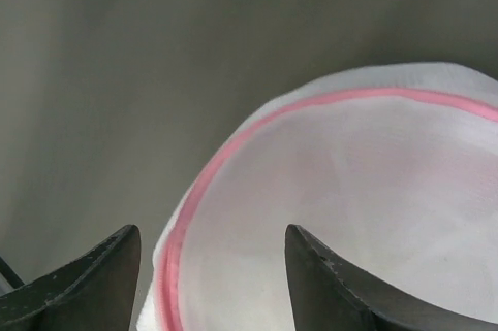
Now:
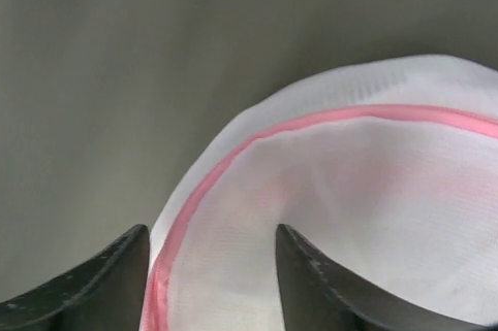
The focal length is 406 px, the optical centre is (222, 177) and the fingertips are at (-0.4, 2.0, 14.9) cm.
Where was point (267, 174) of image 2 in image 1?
[287, 145]
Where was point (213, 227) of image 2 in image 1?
[228, 195]
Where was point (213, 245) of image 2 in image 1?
[226, 212]
